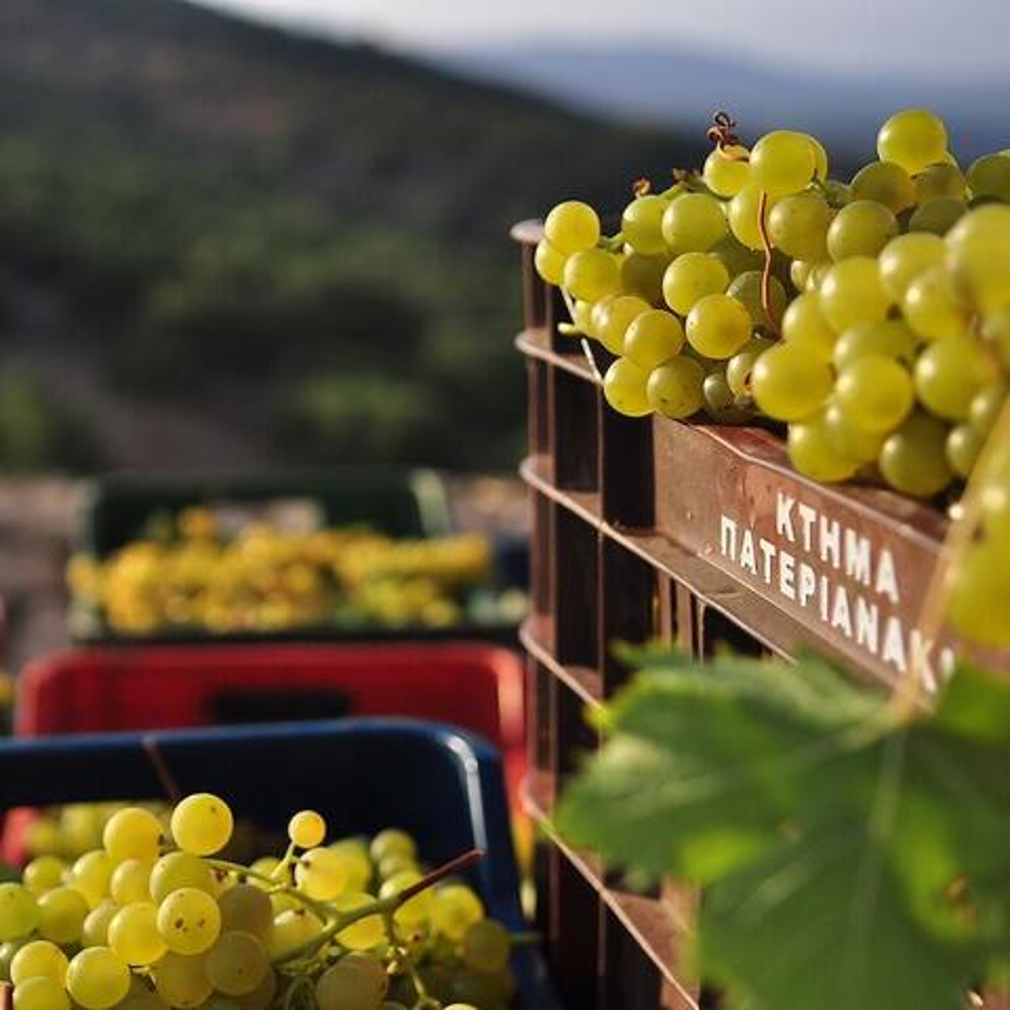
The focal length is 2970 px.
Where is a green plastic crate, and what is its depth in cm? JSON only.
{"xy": [318, 491], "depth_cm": 273.3}
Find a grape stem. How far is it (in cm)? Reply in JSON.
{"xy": [373, 907], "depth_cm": 118.2}
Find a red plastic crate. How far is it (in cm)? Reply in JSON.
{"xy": [285, 670], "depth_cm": 186.1}
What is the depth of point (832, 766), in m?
0.875
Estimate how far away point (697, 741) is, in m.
0.878
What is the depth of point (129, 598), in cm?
232.6
